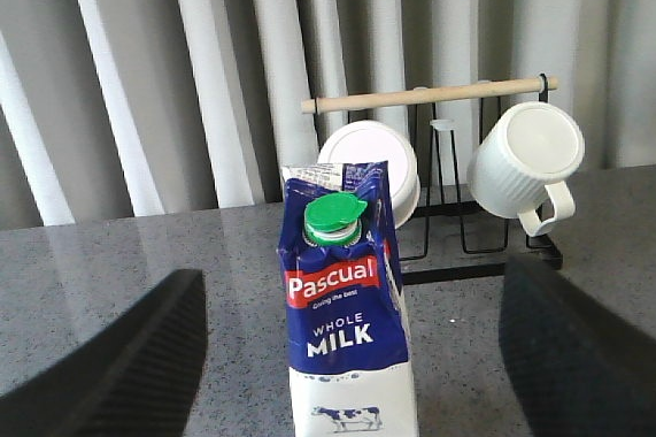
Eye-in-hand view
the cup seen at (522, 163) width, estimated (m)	0.08
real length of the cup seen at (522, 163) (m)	0.11
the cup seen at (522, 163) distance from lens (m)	0.46
